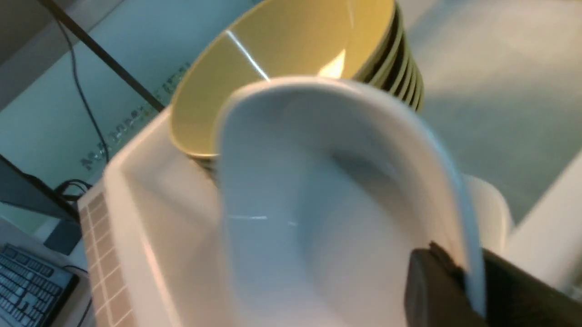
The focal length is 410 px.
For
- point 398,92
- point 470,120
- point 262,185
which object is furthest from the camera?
point 470,120

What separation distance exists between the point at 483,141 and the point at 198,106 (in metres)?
0.291

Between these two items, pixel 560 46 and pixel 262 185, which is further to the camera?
pixel 560 46

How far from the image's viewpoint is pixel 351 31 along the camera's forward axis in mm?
415

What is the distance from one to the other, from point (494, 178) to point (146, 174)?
13.92 inches

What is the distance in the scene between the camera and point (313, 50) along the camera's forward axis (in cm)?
44.2

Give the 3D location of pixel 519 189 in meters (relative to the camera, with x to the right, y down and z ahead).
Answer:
(0.193, 0.016, 0.365)

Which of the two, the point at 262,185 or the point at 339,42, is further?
the point at 339,42

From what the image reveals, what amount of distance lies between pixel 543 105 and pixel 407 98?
0.175m

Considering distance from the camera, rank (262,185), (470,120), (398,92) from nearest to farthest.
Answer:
(262,185) < (398,92) < (470,120)

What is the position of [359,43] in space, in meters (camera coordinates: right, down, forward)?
(0.058, -0.124, 0.401)

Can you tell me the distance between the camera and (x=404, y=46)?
324 mm

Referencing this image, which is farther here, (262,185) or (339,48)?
(339,48)

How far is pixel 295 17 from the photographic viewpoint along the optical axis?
1.445 feet

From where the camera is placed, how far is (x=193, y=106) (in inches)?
16.27

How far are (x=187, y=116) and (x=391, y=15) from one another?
8.28 inches

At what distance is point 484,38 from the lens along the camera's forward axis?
0.524 metres

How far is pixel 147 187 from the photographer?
1.416ft

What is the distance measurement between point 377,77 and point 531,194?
0.577 feet

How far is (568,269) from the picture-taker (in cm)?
18.7

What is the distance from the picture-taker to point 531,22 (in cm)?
49.7

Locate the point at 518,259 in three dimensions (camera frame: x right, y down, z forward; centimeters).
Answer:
(10.2, 4.1, 19.3)
